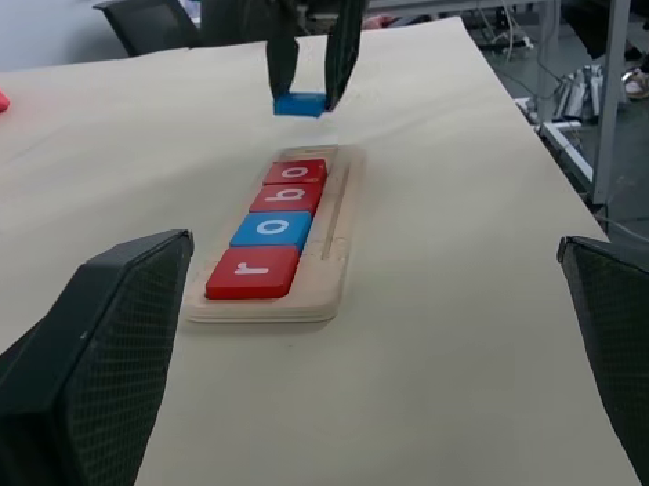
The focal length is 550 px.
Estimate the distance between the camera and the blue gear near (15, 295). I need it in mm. Not in view
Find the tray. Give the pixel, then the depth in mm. (332, 247), 246 millimetres
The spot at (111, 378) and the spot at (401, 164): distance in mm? 291 millimetres
